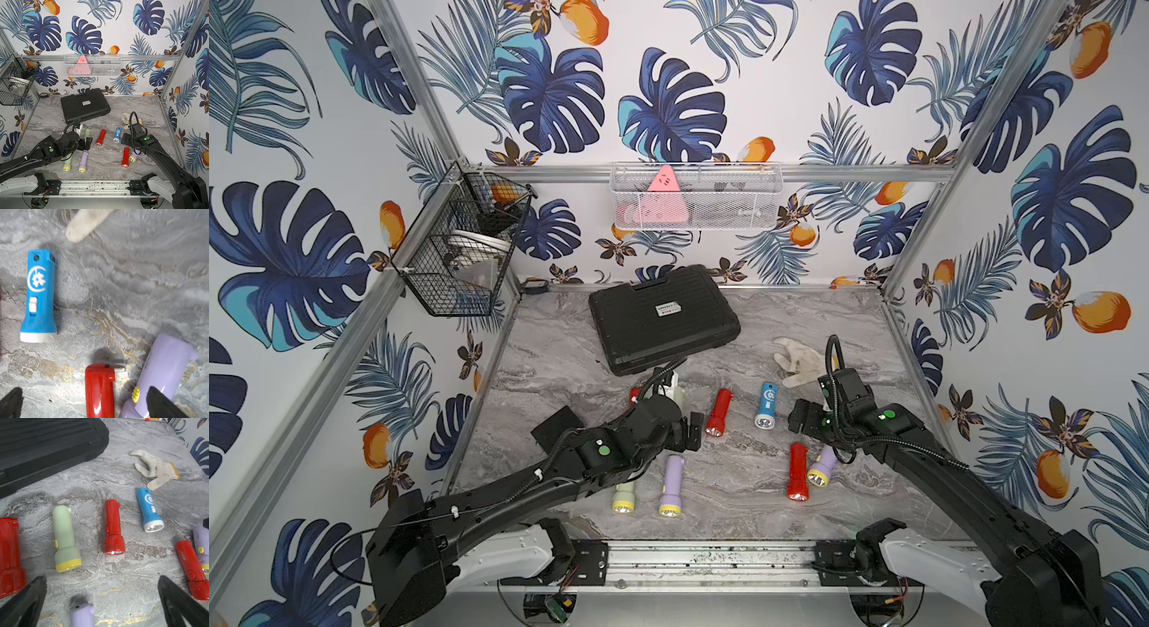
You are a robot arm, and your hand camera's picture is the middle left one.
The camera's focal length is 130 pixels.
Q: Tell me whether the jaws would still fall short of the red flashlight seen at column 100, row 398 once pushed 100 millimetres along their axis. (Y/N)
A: N.
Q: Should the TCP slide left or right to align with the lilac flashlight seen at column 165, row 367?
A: Right.
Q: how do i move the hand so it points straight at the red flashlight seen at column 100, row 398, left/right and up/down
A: 17 millimetres right; 66 millimetres down.
